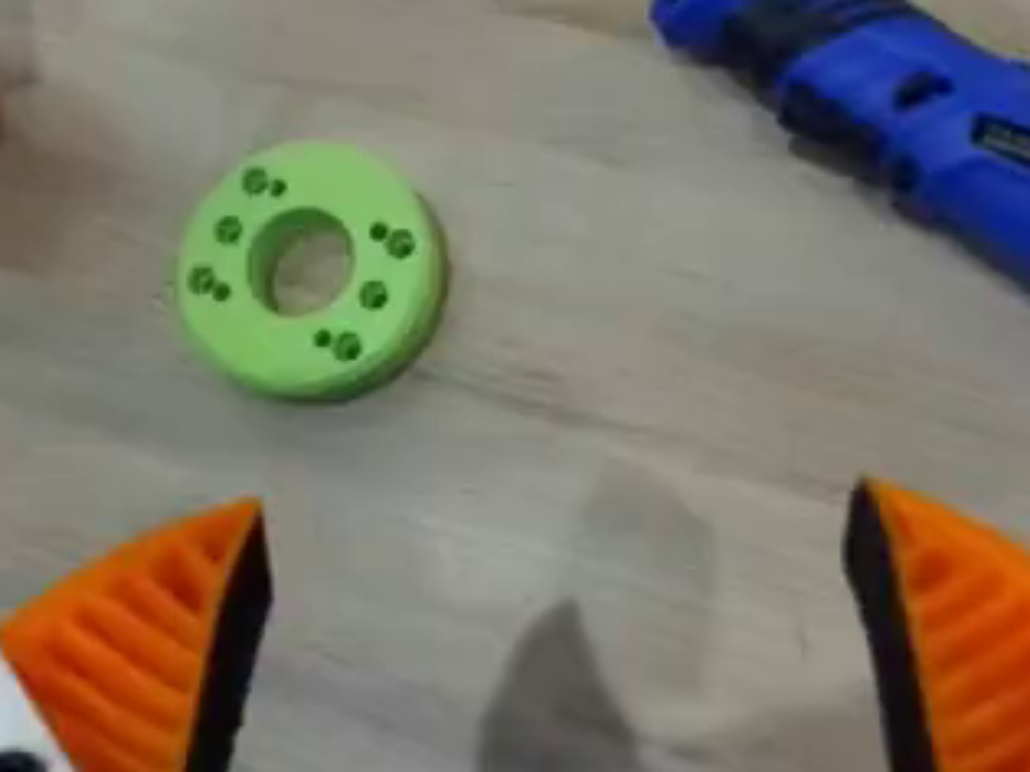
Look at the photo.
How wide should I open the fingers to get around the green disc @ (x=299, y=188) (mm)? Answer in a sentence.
In reality, the green disc @ (x=299, y=188) is 88 millimeters wide.
